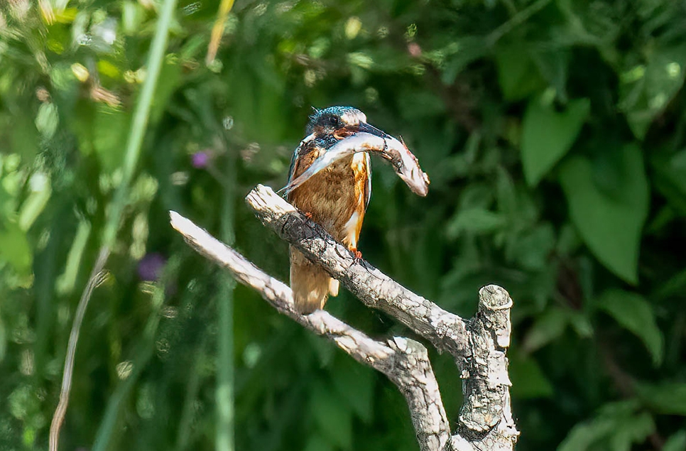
<question>How far away does the kingfisher at (329, 197) sit from the point where this was shot, in cm?</question>
<answer>73.2 cm</answer>
<question>how wide the green leaf at (608, 210) is, in cm?</question>
<answer>6.7 cm</answer>
<question>Width across the kingfisher at (329, 197), please. [cm]</question>
<answer>5.0 cm</answer>
<question>I'd like the real length of the green leaf at (608, 210), please. [cm]</question>
<answer>10.7 cm</answer>
<question>depth of the green leaf at (608, 210)
[cm]</question>
<answer>96.9 cm</answer>
